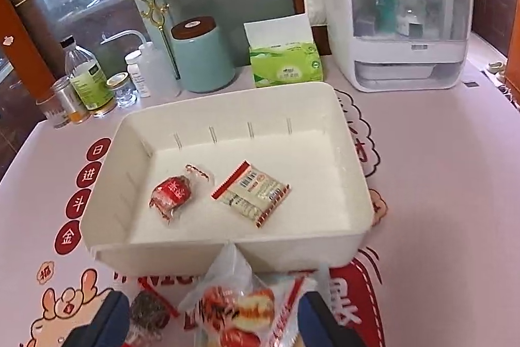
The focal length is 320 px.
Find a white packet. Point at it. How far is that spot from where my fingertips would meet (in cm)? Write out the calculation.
Where the fingertips would meet: at (215, 300), depth: about 12.9 cm
White packet: at (251, 193), depth: about 39.8 cm
Ahead = object depth - fingertip depth = 39.8 - 12.9 = 26.9 cm
Right of the fingertips: about 4.7 cm
Down from the fingertips: about -6.1 cm
Distance = sqrt(ahead^2 + right^2 + down^2) = sqrt(26.9^2 + 4.7^2 + (-6.1)^2) = 28.0 cm
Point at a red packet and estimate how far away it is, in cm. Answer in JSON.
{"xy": [173, 193], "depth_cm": 41.5}
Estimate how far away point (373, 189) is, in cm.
37.3
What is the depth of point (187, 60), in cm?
54.6
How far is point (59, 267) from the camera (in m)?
0.43
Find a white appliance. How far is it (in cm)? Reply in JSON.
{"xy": [400, 12], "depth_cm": 36.1}
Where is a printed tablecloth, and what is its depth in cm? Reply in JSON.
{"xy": [470, 270], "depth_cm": 27.1}
